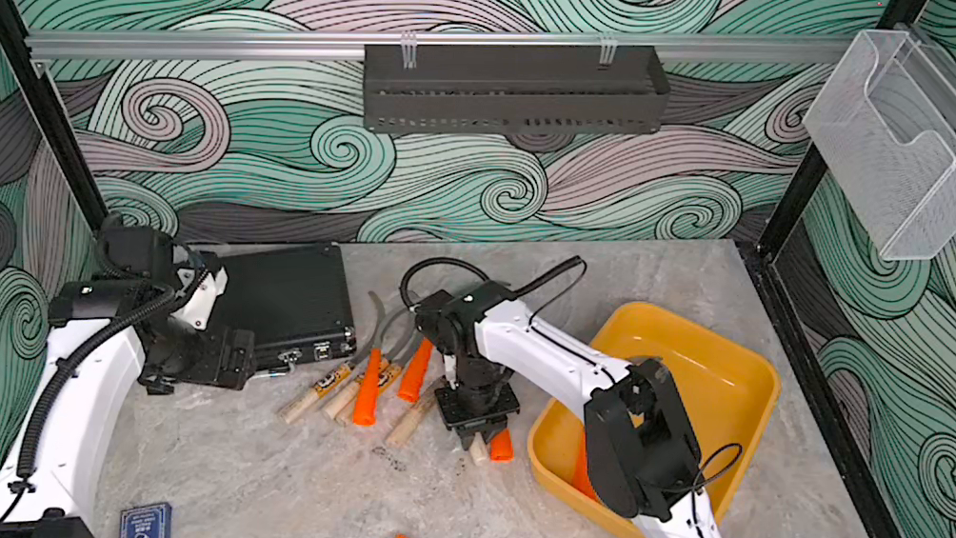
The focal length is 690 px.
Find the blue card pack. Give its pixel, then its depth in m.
(144, 529), 0.882 m
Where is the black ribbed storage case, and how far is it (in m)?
(274, 297), 1.232 m
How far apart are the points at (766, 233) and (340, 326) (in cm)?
79.5
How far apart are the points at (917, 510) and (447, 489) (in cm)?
62.9
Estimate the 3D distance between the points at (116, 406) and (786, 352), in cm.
99.9
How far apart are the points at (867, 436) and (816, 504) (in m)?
0.178
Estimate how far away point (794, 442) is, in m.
0.993
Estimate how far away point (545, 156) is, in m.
1.145
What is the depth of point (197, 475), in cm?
95.5
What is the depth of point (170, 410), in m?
1.022
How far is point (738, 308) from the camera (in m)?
1.153
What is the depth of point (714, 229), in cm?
125.7
